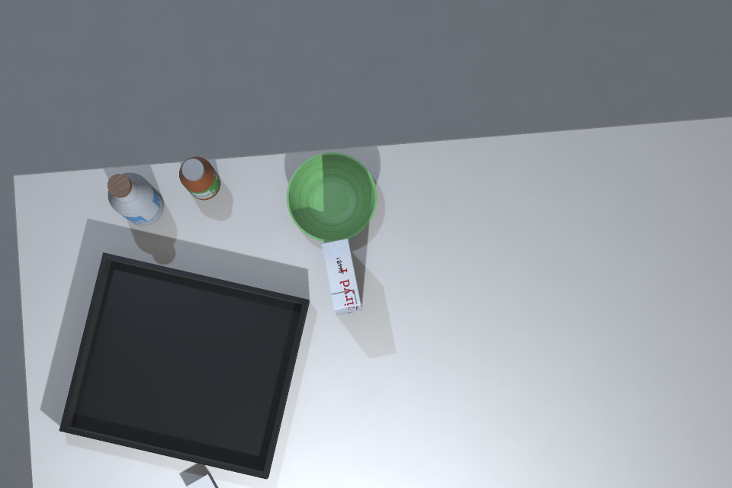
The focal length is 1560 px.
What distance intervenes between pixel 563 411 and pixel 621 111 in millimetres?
1109

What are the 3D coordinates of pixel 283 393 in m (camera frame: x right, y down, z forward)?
(-0.118, 0.213, 2.221)

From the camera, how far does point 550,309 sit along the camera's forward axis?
227.7cm

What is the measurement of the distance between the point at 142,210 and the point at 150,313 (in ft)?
0.626

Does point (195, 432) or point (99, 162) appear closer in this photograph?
point (195, 432)

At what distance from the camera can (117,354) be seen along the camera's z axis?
7.444ft

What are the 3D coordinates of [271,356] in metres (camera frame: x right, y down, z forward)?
(-0.138, 0.163, 2.268)

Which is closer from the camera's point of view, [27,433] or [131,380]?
[131,380]

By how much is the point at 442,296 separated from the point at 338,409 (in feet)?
0.733

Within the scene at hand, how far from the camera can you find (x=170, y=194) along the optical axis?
229.4 cm

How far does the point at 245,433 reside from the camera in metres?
2.258

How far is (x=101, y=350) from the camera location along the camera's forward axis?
7.446 feet

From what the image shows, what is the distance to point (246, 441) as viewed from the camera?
2257mm

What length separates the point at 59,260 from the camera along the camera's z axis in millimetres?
2285

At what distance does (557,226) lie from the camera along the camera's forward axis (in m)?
2.288

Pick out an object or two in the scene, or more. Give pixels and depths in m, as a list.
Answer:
- tray (184,365): 2.267 m
- bottle (135,198): 2.119 m

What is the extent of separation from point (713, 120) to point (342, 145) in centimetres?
106.6
